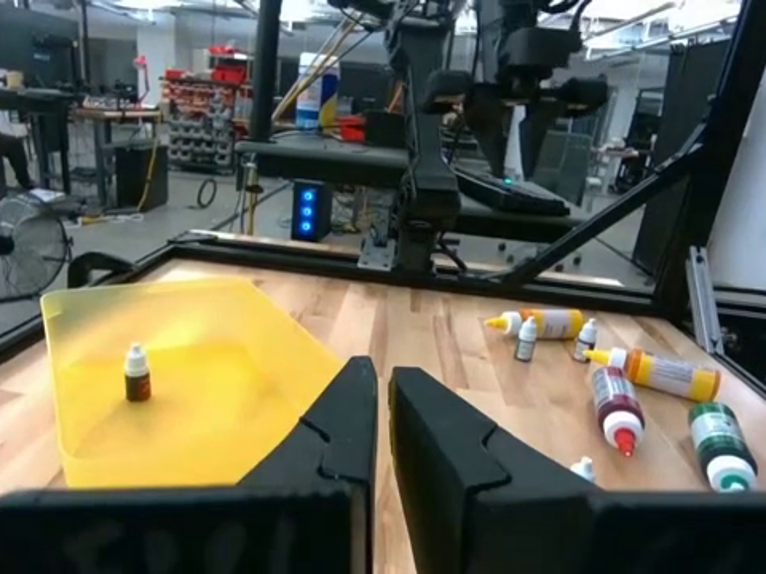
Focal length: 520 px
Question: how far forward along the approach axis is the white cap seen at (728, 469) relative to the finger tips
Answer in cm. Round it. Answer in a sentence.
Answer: The forward distance from the fingertips along the approach axis to the white cap seen at (728, 469) is 22 centimeters.

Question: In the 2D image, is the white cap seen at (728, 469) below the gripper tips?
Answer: Yes.

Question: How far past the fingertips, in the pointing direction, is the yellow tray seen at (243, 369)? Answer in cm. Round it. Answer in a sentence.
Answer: Along the gripper's pointing direction, the yellow tray seen at (243, 369) lies ahead of the fingertips by 36 centimeters.

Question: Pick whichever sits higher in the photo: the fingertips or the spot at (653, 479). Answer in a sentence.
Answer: The fingertips are higher in the photo.

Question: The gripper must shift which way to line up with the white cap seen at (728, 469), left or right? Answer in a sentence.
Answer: For alignment with the white cap seen at (728, 469), the direction of travel is right.

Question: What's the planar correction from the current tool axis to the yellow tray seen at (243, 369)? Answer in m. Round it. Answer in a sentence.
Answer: Aligning the claw with the yellow tray seen at (243, 369) in gripper coordinates takes 0.11 meters left and 0.19 meters down.

